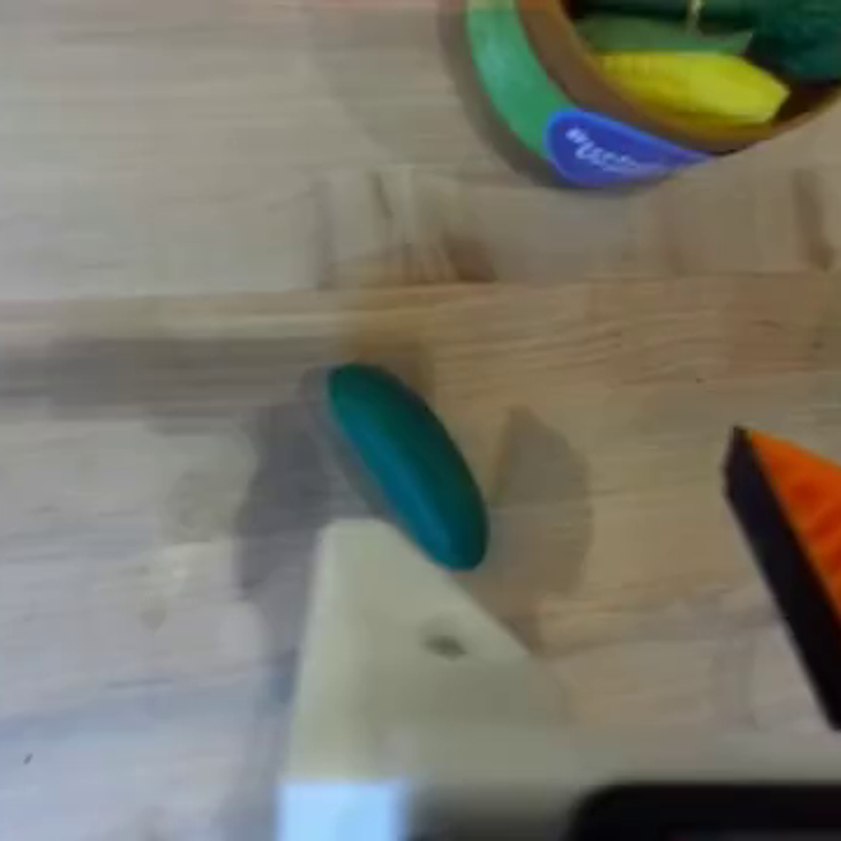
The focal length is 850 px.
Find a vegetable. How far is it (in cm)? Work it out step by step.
Pixel: (407, 463)
Edges: (351, 367), (479, 562)
Apparent span = √((479 − 351)² + (562 − 367)²) = 233 px
True span ≈ 8.8 cm
Depth = focal length × true span ÷ apparent span = 850 × 8.8 ÷ 233 = 32.1 cm
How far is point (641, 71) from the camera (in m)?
0.270
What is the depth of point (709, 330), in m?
0.376
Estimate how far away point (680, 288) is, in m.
0.373
